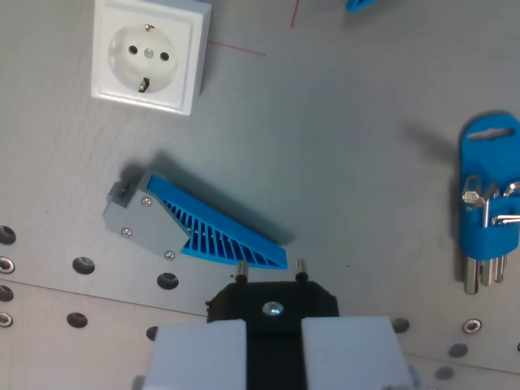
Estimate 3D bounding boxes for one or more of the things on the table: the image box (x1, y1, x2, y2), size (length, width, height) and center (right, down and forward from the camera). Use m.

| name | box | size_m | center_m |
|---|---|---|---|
| blue plastic part | [147, 175, 288, 270] | [0.120, 0.033, 0.034] | [-0.036, 0.028, 0.379] |

